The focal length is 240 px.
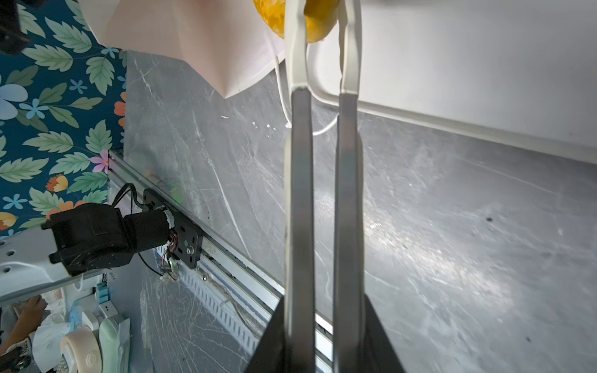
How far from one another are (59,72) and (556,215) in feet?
2.717

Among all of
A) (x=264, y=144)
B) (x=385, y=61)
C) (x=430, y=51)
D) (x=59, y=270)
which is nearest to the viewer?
(x=430, y=51)

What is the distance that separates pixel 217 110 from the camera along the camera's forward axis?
0.374m

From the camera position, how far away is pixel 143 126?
534mm

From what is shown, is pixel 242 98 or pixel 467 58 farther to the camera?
pixel 242 98

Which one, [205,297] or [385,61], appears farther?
[205,297]

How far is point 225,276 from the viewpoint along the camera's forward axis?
40.3 cm

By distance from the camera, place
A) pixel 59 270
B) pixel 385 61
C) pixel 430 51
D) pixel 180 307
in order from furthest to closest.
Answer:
pixel 180 307, pixel 59 270, pixel 385 61, pixel 430 51

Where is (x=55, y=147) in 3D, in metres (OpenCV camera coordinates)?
(-0.539, -0.085, 0.589)

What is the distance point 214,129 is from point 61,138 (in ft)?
1.487

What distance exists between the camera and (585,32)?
0.129 meters

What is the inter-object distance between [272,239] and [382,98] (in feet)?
0.709

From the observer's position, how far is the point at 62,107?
0.573 m

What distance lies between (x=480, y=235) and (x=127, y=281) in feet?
2.462

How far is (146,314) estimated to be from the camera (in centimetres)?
59.5

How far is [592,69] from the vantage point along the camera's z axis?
130 mm

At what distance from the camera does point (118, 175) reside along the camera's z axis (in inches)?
25.19

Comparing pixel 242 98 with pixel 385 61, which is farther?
pixel 242 98

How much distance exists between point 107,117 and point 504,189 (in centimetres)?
79.7

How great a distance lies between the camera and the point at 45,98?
54.9 cm

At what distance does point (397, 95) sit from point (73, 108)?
70.9cm

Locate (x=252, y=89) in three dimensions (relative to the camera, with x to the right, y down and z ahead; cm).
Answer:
(-6.0, -12.3, 32.4)

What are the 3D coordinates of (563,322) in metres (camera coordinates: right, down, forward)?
(0.189, 0.091, 0.159)
